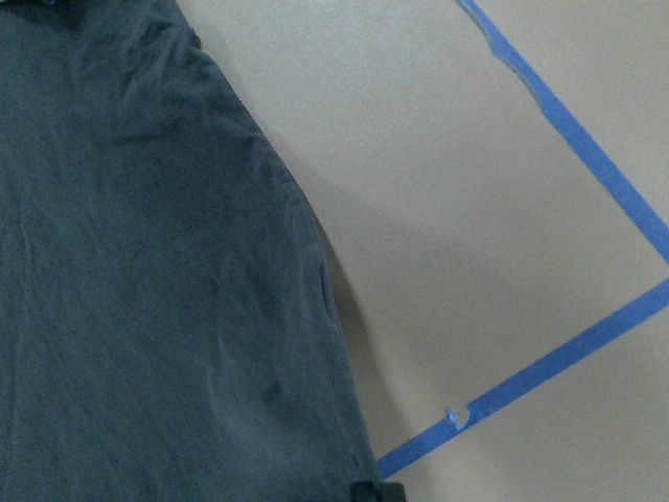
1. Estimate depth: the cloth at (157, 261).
Approximately 0.290 m.
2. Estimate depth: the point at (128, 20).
Approximately 0.310 m.
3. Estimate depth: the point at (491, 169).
Approximately 0.244 m.
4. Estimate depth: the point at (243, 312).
Approximately 0.273 m.
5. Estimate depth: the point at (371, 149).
Approximately 0.262 m.
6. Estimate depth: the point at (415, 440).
Approximately 0.245 m.
